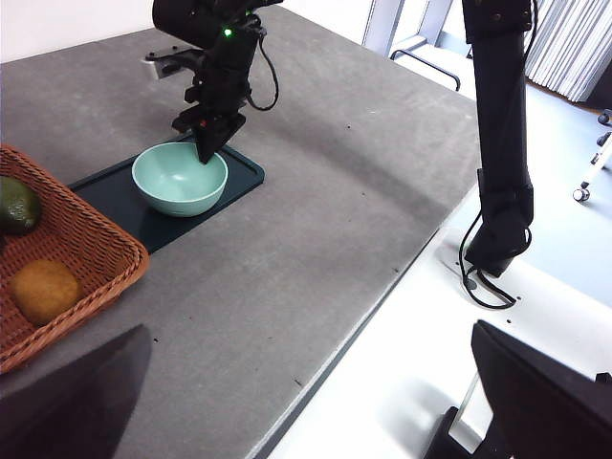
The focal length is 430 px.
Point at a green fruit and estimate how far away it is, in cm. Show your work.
Pixel: (20, 203)
Edge pixels: (20, 182), (20, 234)
Size in pixels = 234 − 182 = 52 px
Physical size ≈ 6.1 cm
Depth = focal length × physical size / size in pixels = 430 × 6.1 / 52 = 50.4 cm
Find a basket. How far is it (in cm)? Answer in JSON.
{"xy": [73, 234], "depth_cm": 50.6}
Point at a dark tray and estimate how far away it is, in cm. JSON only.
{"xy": [109, 190], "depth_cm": 60.6}
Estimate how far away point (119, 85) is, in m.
0.802
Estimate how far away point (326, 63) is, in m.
1.044
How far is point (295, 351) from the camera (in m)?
0.487
